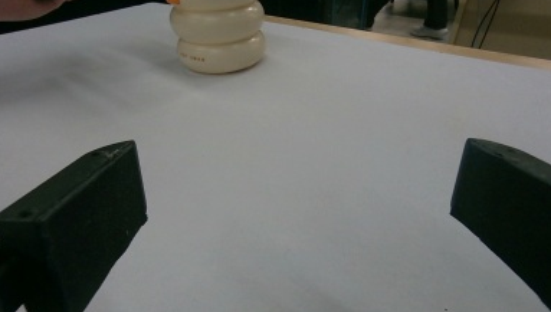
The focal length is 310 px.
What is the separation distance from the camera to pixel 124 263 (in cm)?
15.6

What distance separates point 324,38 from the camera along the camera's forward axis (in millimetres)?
438

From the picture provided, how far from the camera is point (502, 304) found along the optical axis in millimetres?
133

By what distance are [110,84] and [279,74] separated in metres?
0.186

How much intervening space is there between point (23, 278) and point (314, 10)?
1699mm

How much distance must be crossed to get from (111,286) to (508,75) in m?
0.382

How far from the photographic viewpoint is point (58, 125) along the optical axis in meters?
0.272

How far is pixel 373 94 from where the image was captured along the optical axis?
0.960 feet

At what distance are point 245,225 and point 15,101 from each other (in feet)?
0.985

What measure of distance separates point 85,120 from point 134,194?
9.40 inches

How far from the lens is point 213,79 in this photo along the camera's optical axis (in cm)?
33.5

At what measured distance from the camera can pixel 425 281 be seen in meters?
0.142

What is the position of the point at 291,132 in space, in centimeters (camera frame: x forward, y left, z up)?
(24.7, -1.2, 1.8)

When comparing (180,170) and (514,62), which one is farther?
(514,62)

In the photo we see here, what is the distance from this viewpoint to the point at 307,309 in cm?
13.4

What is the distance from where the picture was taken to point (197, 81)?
0.335 meters

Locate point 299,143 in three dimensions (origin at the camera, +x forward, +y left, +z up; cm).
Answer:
(23.5, -1.8, 1.0)

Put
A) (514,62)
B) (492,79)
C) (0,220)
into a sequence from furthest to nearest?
(514,62) → (492,79) → (0,220)

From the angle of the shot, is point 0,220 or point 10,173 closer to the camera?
point 0,220

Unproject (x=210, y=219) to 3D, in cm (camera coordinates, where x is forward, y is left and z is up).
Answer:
(17.8, 3.7, -3.6)

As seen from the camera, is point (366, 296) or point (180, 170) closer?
point (366, 296)

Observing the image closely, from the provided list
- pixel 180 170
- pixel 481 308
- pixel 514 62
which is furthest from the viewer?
pixel 514 62

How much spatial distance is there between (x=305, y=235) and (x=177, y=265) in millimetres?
67
